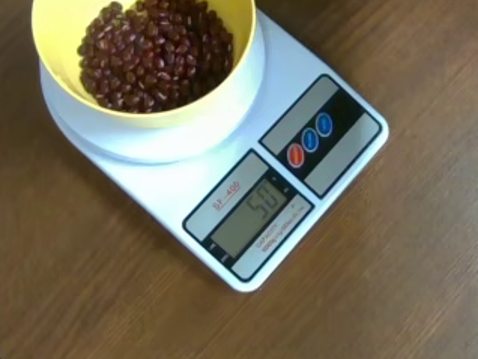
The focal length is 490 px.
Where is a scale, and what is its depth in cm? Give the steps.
Pixel: (236, 176)
Edge pixels: (132, 196), (283, 30)
Span in pixels = sqrt((283 - 132)**2 + (196 - 30)**2) = 224 px
True span ~ 15.1 cm
Depth = focal length * true span / span in pixels = 490 * 15.1 / 224 = 33.0 cm
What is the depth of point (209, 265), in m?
0.30
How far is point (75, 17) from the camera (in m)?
0.29
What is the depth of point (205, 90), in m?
0.29
